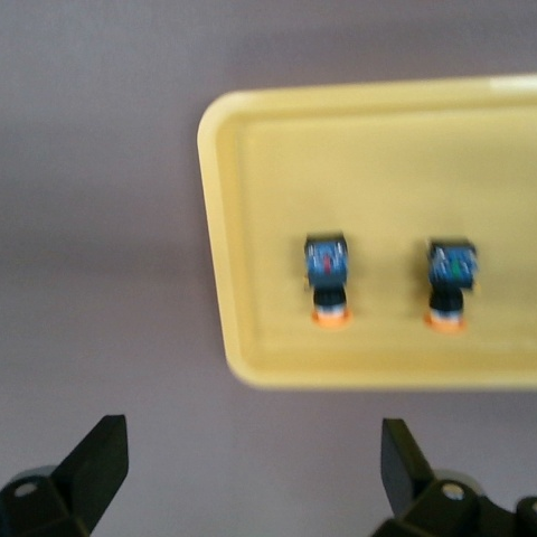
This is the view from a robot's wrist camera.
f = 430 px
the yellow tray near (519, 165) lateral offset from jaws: right: 19.9cm
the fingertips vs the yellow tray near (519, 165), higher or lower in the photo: lower
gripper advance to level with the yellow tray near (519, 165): 19.4cm
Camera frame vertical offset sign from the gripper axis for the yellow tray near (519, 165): up
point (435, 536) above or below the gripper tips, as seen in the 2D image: below
